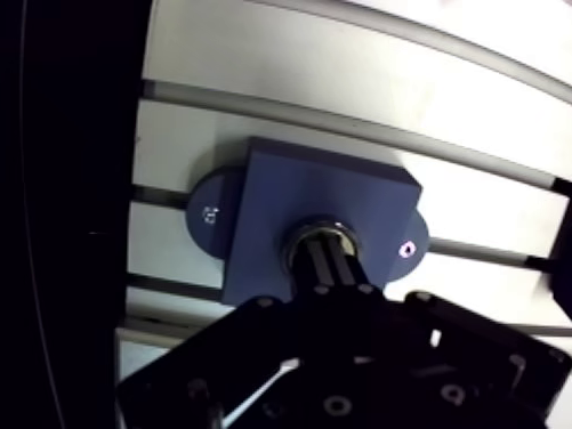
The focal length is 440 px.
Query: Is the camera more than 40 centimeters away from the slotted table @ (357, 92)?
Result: Nope.
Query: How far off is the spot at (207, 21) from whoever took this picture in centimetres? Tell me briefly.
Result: I'd estimate 16.8 centimeters.
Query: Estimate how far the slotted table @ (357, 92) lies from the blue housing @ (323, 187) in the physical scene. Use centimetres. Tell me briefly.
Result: roughly 4.6 centimeters
